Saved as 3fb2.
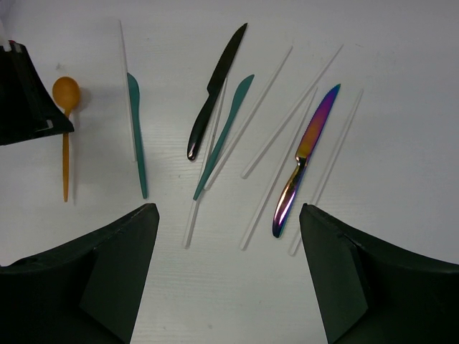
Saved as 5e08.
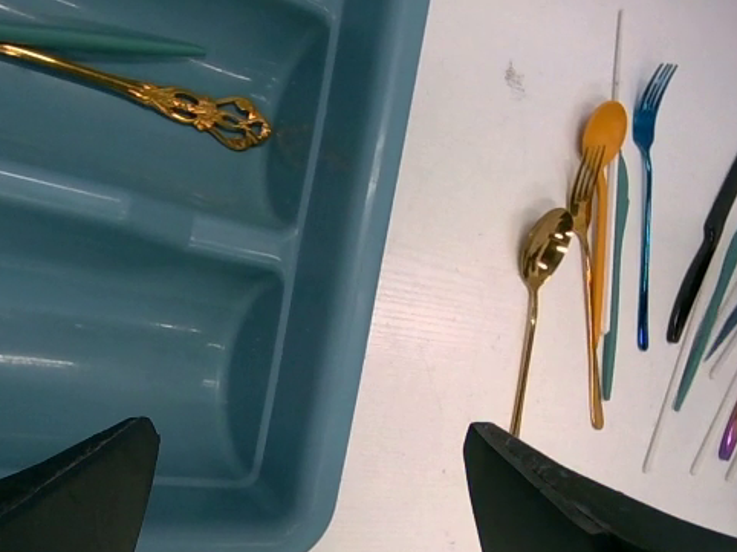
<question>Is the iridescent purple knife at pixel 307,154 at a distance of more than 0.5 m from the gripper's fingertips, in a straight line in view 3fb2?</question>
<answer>No.</answer>
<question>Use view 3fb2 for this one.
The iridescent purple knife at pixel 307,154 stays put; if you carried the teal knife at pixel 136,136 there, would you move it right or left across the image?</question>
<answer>Right.</answer>
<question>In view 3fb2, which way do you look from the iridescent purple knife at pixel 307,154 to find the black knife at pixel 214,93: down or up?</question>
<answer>Up.</answer>
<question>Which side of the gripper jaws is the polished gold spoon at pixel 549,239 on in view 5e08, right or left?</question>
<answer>Right.</answer>
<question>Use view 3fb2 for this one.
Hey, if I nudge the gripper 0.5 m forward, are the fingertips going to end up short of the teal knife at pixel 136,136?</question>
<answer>No.</answer>
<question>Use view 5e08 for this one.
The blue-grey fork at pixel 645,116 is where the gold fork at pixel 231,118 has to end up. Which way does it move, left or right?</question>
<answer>Right.</answer>
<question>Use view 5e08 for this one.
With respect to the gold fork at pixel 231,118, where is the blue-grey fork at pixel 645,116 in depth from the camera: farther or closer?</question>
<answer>Farther.</answer>
